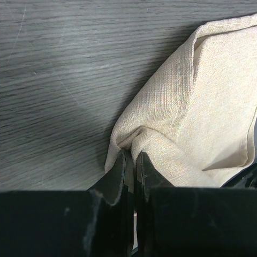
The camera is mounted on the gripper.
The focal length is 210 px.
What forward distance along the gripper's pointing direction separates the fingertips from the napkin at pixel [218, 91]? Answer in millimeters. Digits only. 71
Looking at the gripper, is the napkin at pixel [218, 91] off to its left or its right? right
